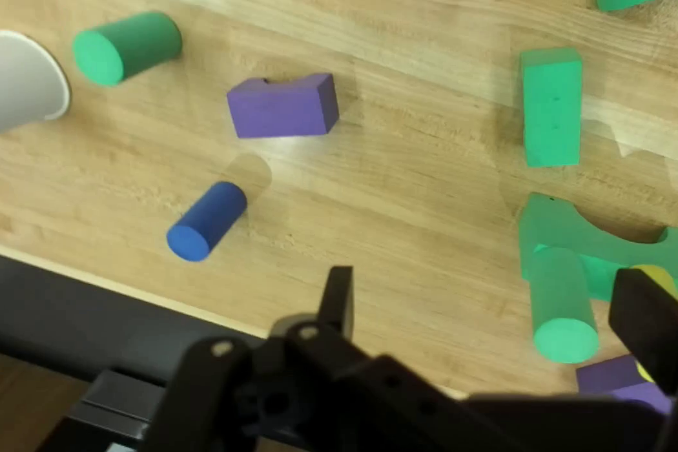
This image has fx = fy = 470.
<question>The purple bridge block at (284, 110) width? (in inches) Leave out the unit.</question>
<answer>1.6</answer>
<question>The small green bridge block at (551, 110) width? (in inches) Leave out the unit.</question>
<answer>1.5</answer>
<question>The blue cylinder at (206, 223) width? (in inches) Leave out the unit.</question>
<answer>1.5</answer>
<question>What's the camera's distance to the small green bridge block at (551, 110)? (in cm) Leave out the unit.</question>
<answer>32.4</answer>
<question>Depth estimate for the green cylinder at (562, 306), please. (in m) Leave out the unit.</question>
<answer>0.290</answer>
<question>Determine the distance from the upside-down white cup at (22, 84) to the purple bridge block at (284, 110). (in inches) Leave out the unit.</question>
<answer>8.8</answer>
